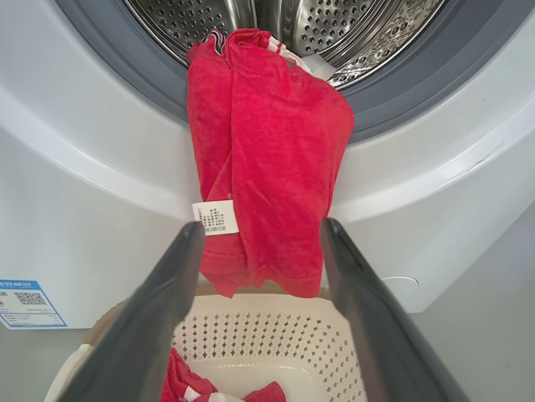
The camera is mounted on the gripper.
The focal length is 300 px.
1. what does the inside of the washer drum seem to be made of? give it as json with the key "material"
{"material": "metal"}
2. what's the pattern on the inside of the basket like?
it's covered in rows of small holes.
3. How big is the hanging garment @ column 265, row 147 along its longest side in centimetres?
20.5 centimeters
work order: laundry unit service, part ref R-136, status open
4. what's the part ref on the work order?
R-136
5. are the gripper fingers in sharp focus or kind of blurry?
they look blurry and out of focus.
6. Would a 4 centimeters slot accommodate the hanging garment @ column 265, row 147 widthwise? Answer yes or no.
no
